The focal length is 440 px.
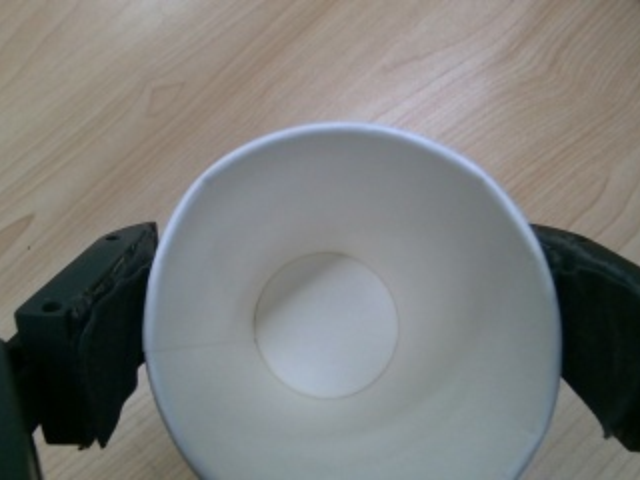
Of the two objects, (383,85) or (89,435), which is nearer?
(89,435)

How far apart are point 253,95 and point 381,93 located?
5.5 cm

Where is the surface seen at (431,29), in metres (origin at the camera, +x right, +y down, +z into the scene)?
(0.049, -0.093, 0.194)

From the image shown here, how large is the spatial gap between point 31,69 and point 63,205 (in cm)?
6.8

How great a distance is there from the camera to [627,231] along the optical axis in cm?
17.6

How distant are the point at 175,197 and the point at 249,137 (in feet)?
0.130

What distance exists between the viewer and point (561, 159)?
182mm

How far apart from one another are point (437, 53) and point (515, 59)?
1.31 inches

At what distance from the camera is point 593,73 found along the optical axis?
19.1 centimetres

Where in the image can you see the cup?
(349, 249)

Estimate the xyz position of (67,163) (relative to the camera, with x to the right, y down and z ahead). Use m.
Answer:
(-0.107, -0.032, 0.176)

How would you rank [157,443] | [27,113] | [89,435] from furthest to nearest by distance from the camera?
[27,113]
[157,443]
[89,435]

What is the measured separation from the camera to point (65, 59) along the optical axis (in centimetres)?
18.6

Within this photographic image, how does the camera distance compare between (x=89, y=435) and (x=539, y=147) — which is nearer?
(x=89, y=435)

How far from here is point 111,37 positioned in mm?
189

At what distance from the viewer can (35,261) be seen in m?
0.166

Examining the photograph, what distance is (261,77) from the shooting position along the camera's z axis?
0.187m

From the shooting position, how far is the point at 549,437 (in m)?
0.159
